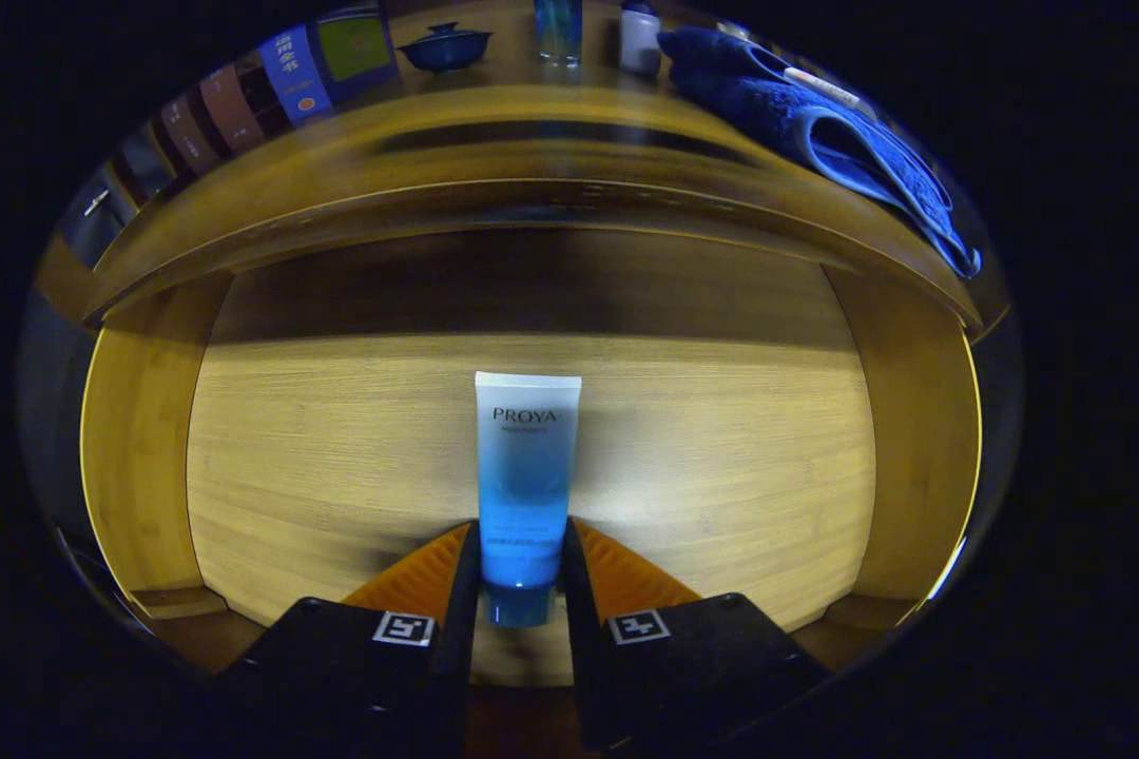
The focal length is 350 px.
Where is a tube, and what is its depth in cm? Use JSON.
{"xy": [527, 404], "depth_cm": 11.9}
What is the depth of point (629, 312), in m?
0.159
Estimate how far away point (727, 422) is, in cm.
14.5
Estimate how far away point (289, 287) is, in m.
0.173
